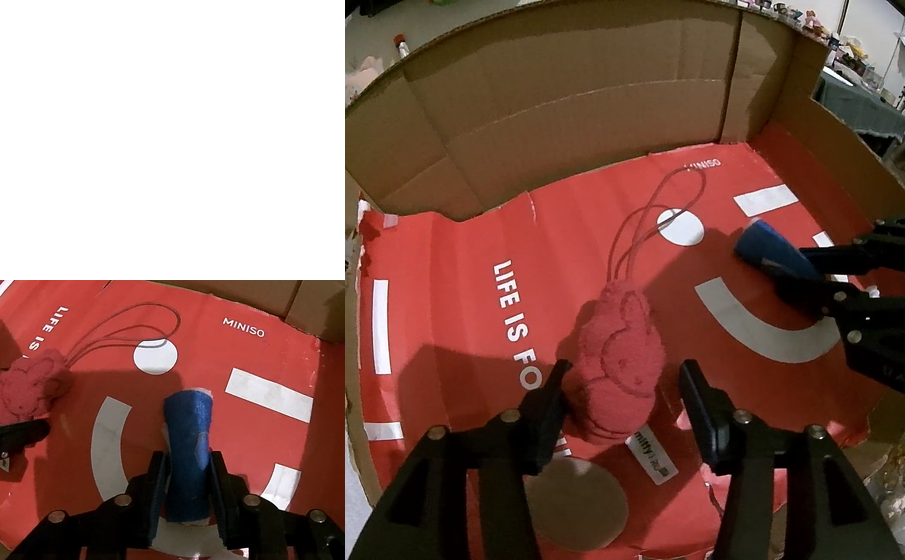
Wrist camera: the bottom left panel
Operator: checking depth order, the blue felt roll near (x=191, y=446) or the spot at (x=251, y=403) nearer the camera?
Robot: blue felt roll near (x=191, y=446)
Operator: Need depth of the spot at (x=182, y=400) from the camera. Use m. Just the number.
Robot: 0.124
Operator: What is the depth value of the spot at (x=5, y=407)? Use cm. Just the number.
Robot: 11.8
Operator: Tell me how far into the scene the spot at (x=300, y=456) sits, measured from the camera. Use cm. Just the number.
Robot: 12.6
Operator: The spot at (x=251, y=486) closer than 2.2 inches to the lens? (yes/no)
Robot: no
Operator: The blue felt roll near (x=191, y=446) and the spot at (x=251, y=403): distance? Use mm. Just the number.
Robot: 57
